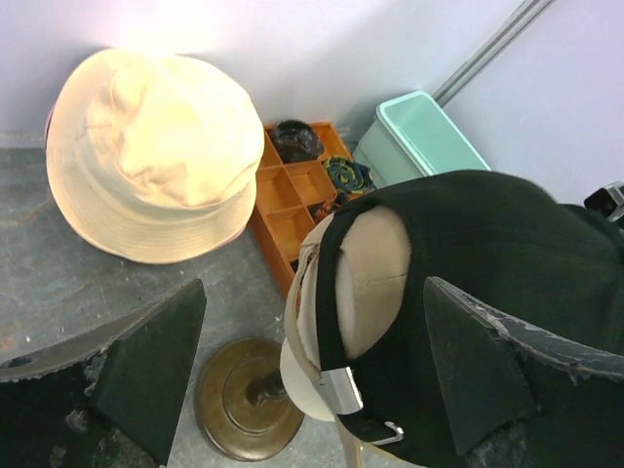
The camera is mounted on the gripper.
The scene depth at point (18, 287) is 44.1 centimeters.
For point (557, 21) versus point (211, 267), closer to the camera is point (211, 267).
As the crow flies, point (219, 333) to point (303, 205) is 25.0 centimeters.
In camera coordinates, point (303, 205) has a depth of 65.1 centimeters.
As the crow flies, point (412, 231) to point (106, 229) is 37.1 centimeters.
From where the picture was taken, point (412, 231) is about 17.9 centimeters away.
The range offset of point (219, 333) beyond point (106, 229) is 11.2 centimeters.
In the real scene, point (557, 21) and point (211, 267) are separated by 77.8 centimeters, point to point.
